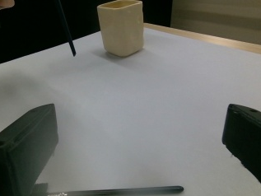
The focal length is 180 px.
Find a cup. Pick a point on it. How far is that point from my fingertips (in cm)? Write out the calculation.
Where the fingertips would meet: pixel (138, 109), depth: about 11.2 cm
Cup: pixel (122, 27), depth: about 38.0 cm
Ahead = object depth - fingertip depth = 38.0 - 11.2 = 26.8 cm
Right of the fingertips: about -1.3 cm
Down from the fingertips: about -15.7 cm
Straight-line distance = sqrt(ahead^2 + right^2 + down^2) = sqrt(26.8^2 + (-1.3)^2 + (-15.7)^2) = 31.1 cm
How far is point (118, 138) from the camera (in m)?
0.234
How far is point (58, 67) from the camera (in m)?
0.431
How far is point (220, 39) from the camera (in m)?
0.503
